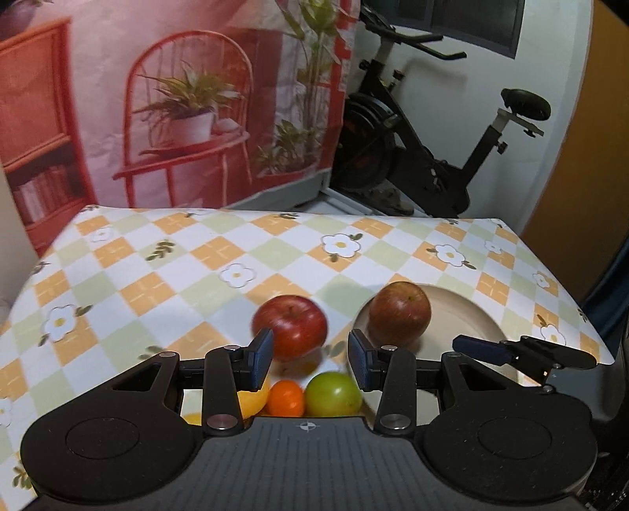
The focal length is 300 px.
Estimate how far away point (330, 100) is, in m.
1.072
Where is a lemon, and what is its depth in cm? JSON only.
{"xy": [256, 399], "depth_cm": 19.7}
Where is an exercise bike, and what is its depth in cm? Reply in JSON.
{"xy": [425, 157], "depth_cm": 103.8}
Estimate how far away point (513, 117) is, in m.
0.788
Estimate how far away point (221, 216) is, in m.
0.445
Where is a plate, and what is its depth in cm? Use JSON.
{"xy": [468, 315], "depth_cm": 31.7}
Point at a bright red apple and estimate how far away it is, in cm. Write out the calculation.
Pixel: (290, 327)
Edge pixels: (273, 297), (305, 355)
Apparent span = sqrt((305 - 273)**2 + (355 - 297)**2) = 66 px
Real span ~ 5.7 cm
Depth = focal length * real span / apparent span = 300 * 5.7 / 66 = 25.9 cm
